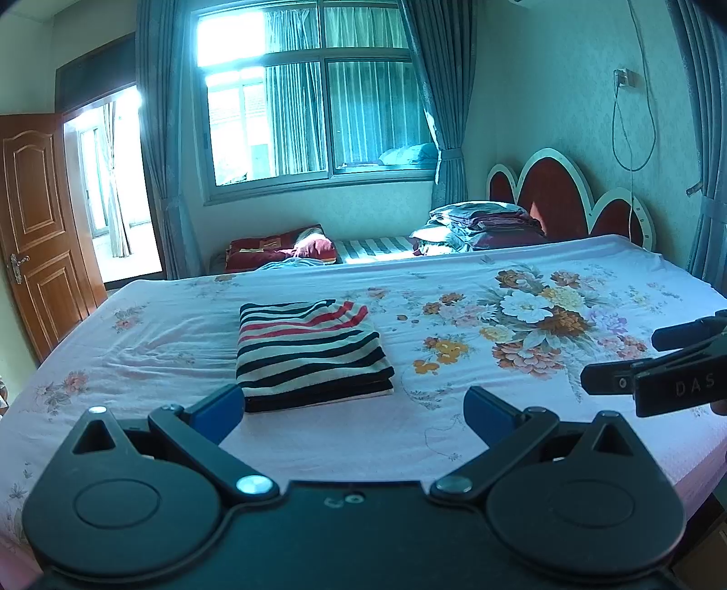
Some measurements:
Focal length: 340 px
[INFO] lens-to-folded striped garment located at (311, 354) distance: 0.493 m
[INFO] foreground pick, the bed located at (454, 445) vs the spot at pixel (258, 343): the bed located at (454, 445)
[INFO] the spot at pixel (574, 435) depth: 0.076 m
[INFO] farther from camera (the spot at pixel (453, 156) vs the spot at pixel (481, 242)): the spot at pixel (453, 156)
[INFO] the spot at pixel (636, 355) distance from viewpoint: 0.463 m
